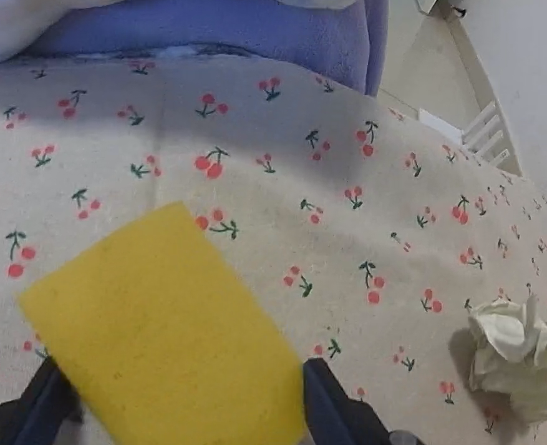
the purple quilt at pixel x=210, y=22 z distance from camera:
17 cm
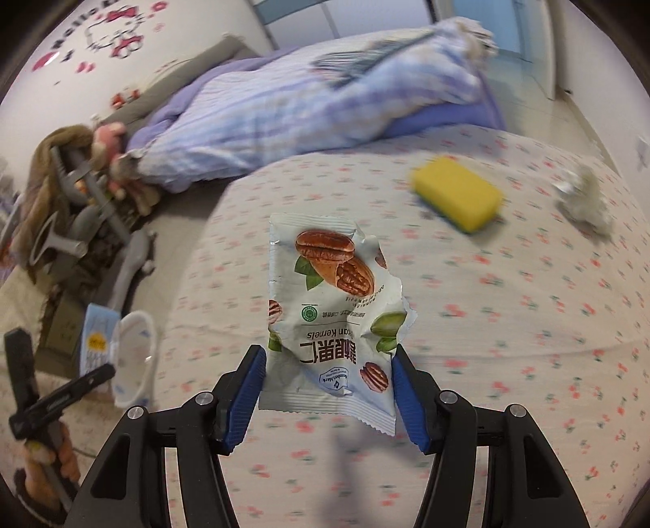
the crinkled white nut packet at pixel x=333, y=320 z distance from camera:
11 cm
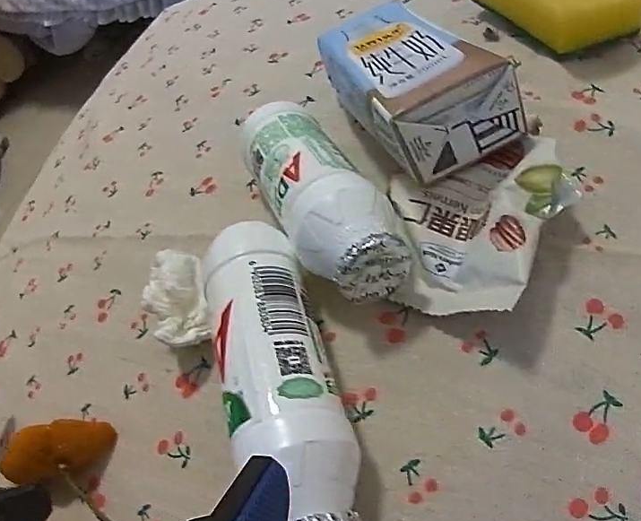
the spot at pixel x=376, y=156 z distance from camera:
25 cm
